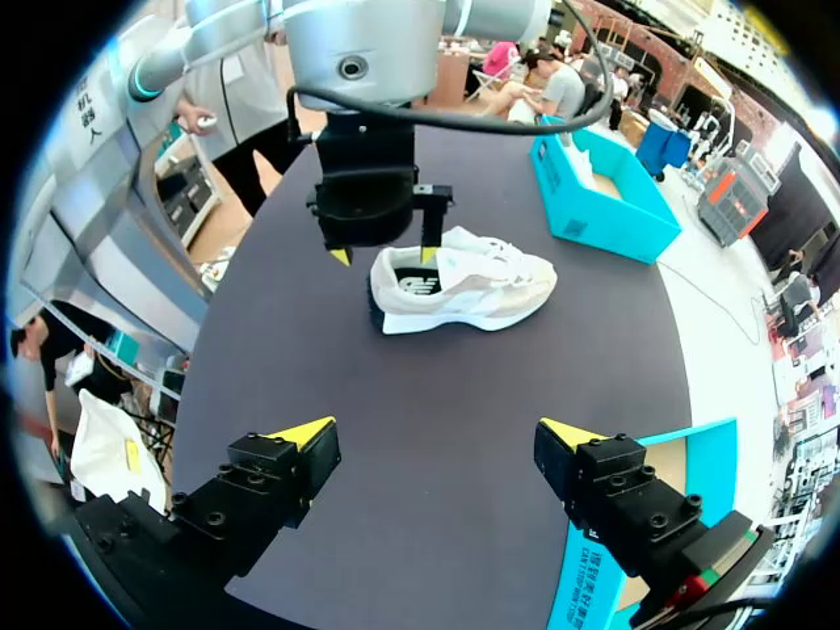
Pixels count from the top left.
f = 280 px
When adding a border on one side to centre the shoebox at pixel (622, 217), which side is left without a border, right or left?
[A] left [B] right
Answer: [A] left
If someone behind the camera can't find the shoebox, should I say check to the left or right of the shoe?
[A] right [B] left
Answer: [A] right
